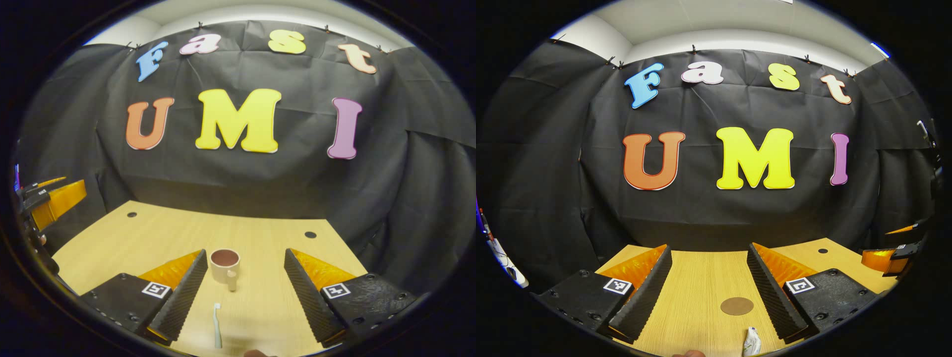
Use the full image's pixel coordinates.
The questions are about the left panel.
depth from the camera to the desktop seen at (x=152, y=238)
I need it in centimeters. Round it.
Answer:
Somewhere near 52 cm.
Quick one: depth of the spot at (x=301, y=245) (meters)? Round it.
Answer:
0.54 m or so.
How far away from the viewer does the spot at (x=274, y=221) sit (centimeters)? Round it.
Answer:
It's 72 cm away.
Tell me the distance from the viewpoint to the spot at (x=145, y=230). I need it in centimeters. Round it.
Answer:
The depth is 56 cm.
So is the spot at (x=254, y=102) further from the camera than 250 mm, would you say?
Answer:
yep
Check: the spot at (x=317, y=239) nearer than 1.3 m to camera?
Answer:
yep
